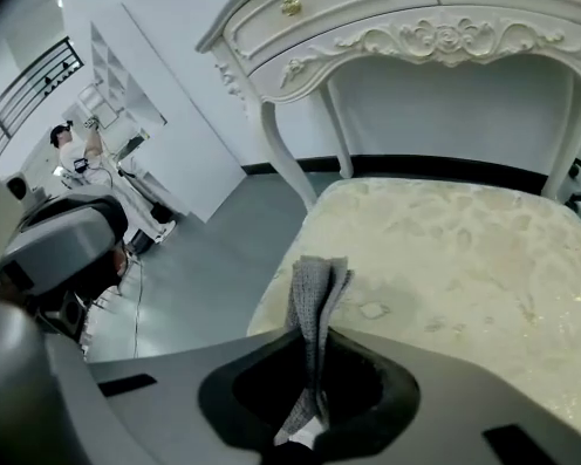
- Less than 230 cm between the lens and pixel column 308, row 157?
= Yes.
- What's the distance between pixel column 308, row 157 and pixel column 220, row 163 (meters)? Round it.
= 0.82
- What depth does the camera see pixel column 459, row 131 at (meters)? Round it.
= 0.43
